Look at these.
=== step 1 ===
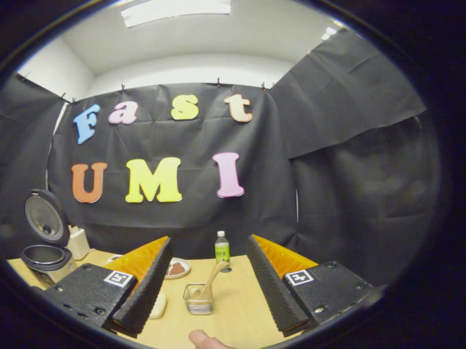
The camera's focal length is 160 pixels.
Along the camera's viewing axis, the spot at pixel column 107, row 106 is 31.8 inches out.
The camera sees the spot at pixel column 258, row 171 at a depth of 39.0 inches.
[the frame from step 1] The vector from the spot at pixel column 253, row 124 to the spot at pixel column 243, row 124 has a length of 2.8 inches.
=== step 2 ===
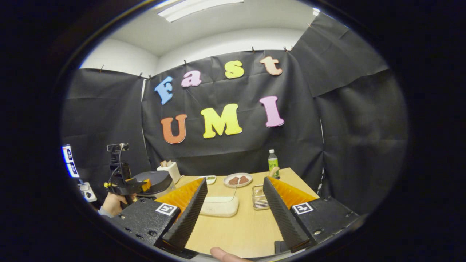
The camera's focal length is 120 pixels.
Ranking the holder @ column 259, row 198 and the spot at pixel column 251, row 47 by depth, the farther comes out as the spot at pixel column 251, row 47.
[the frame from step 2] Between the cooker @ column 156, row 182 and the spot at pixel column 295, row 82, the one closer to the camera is the cooker @ column 156, row 182.
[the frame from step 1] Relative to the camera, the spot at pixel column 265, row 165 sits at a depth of 39.6 inches.
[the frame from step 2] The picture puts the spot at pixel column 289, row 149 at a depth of 36.2 inches.
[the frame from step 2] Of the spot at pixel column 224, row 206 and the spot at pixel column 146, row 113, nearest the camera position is the spot at pixel column 224, row 206.
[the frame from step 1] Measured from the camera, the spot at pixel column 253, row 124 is 41.1 inches away.
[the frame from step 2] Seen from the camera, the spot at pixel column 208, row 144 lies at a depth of 39.8 inches.
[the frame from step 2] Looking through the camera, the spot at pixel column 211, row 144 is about 39.7 inches away.
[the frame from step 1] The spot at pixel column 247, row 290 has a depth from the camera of 15.7 inches.
